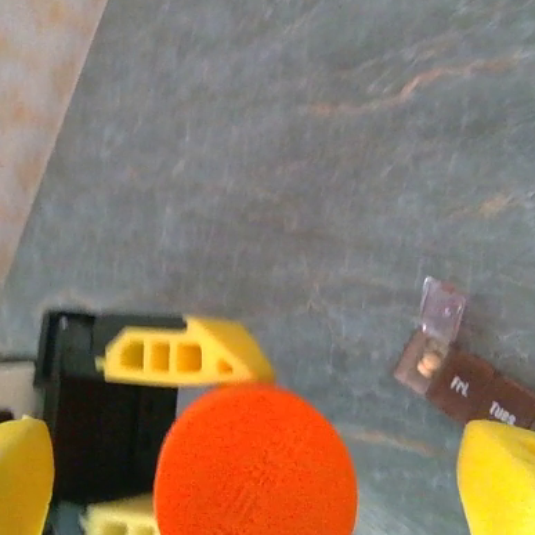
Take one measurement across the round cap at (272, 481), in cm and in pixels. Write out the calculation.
True size ≈ 4.9 cm
Edges: (155, 481), (355, 481)
Apparent size = 355 - 155 = 200 px
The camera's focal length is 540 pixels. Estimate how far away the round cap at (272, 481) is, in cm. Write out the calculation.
Distance from the camera = focal length × true size / apparent size = 540 × 4.9 / 200 = 13.2 cm
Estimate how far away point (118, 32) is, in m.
0.654
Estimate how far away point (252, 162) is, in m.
0.490
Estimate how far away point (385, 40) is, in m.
0.428
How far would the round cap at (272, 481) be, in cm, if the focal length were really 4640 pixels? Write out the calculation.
Distance from the camera = focal length × true size / apparent size = 4640 × 4.9 / 200 = 113.7 cm
